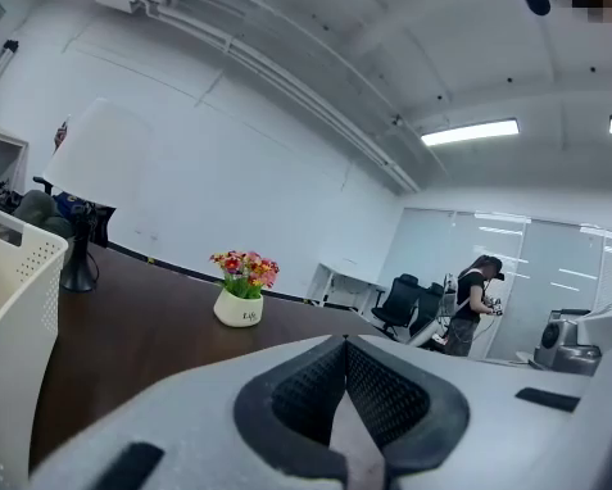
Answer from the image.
From the lens, pixel (229,249) is about 2.59 m away.
From the lens, pixel (280,241) is about 2.87 m away.
From the lens, pixel (264,81) is about 2.32 m away.
From the lens, pixel (395,296) is about 2.72 m away.
